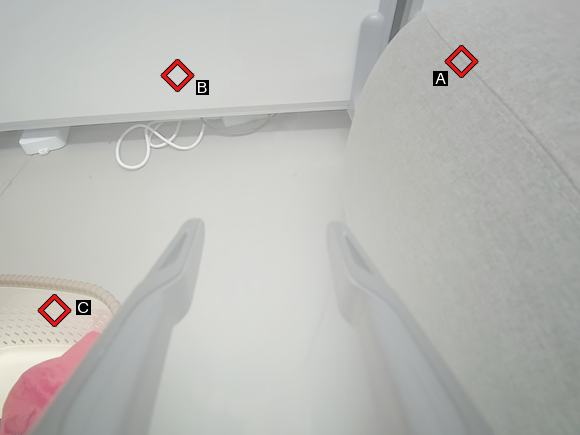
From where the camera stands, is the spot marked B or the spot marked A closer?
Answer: spot marked A
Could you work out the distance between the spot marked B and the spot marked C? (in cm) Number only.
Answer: 45.5
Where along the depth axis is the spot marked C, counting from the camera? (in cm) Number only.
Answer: 32.4
